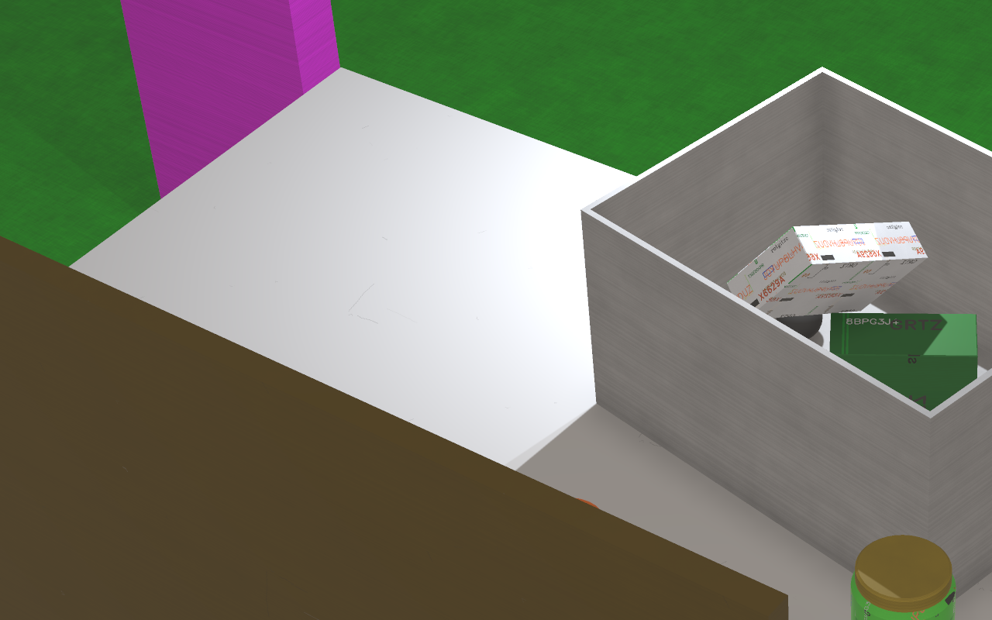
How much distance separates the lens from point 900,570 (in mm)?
1985

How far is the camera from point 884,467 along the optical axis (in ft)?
6.83

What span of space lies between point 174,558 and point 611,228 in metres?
0.56

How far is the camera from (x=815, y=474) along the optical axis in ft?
7.10

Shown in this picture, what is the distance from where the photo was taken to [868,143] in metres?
2.39

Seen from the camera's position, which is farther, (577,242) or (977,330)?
(577,242)

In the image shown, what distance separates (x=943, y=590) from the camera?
1.97 metres

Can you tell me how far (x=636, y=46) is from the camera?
417.6 centimetres

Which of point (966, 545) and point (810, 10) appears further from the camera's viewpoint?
point (810, 10)

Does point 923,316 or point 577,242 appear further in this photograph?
point 577,242

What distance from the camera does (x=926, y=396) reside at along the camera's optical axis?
7.565 ft

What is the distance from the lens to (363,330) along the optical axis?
2.51 metres

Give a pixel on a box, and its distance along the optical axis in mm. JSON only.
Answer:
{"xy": [910, 351], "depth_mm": 2283}

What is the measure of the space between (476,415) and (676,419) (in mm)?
202

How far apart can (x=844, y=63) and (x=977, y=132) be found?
0.28 m

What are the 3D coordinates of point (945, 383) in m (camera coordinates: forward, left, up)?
(2.294, -0.395, -0.064)

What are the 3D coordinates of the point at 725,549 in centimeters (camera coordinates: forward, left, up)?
(222.8, -19.5, -20.4)

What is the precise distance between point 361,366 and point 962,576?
62.3cm
